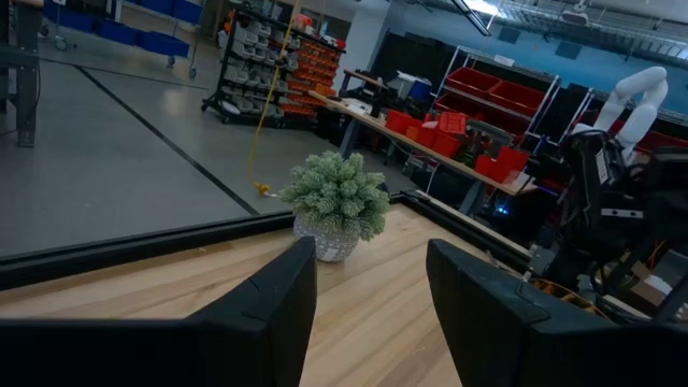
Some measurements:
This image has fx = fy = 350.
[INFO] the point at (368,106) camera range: 2.96 m
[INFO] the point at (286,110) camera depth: 4.75 m
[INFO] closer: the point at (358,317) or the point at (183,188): The point at (358,317)
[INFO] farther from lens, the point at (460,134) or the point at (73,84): The point at (73,84)
